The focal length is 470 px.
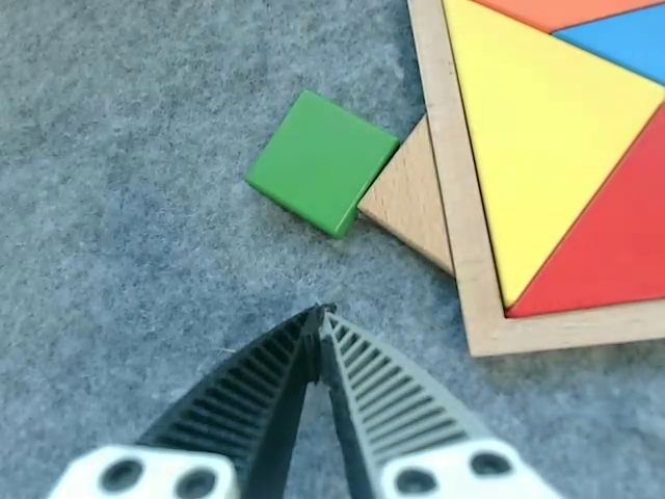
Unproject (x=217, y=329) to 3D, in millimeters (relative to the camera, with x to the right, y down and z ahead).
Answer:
(-37, 25, 151)

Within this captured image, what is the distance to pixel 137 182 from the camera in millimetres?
171

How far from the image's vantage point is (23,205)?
7.24 inches

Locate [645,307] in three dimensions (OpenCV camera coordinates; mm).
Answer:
(75, 14, 112)

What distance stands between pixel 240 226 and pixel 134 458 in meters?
0.091

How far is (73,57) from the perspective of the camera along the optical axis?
191 millimetres

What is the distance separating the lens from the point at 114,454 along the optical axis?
75 mm

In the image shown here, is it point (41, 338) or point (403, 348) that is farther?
point (41, 338)

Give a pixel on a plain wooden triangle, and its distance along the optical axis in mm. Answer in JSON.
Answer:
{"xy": [416, 199], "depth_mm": 133}

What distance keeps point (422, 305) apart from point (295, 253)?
0.141 feet

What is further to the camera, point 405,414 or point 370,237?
point 370,237

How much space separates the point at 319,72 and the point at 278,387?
10.7 centimetres

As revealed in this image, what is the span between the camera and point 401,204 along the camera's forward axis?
134 mm

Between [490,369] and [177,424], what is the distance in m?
0.083

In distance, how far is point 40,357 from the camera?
168mm

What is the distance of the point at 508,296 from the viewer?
12.1 cm

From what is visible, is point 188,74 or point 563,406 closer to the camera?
point 563,406

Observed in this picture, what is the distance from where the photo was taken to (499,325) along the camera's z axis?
4.76 inches
